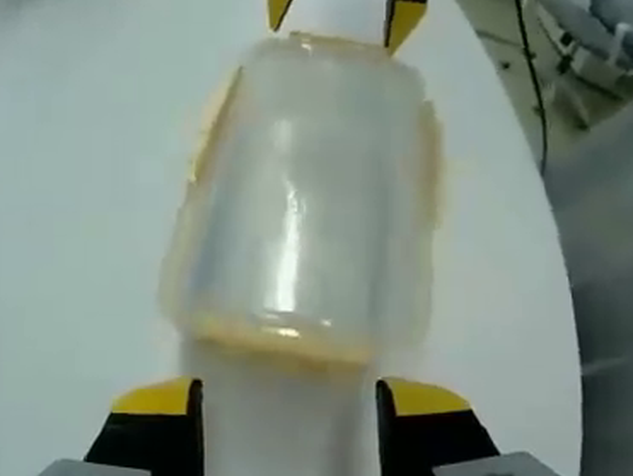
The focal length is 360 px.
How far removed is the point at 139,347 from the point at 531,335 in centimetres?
25.8

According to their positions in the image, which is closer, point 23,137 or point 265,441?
point 265,441

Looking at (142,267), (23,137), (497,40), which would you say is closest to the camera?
(142,267)

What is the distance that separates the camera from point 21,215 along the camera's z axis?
198 millimetres

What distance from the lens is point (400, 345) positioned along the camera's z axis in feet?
0.68

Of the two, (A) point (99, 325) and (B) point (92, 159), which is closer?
(A) point (99, 325)

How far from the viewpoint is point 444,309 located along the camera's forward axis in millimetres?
220

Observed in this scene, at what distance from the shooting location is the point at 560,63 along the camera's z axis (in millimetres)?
1469

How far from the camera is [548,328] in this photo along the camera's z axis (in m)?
0.23

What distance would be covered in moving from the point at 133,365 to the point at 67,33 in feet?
1.18

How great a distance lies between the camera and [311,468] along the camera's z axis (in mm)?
171

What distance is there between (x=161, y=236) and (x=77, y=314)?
7.5 centimetres

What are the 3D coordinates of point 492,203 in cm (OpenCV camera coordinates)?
(13.9, -2.5, 26.2)

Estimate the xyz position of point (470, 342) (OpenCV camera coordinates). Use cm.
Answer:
(10.0, 6.8, 21.4)

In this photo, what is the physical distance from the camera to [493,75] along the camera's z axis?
338mm

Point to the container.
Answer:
(307, 203)

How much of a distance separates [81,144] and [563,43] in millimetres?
2107

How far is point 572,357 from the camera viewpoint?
0.716ft
